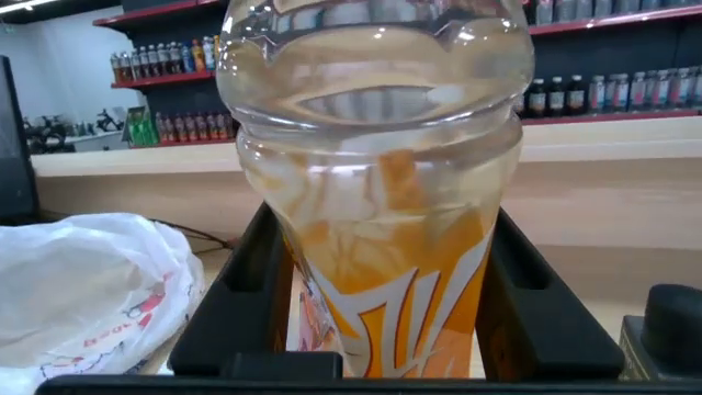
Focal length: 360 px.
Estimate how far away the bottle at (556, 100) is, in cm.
174.5
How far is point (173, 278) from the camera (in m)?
0.491
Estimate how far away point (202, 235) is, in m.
0.709
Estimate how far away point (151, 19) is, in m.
2.058
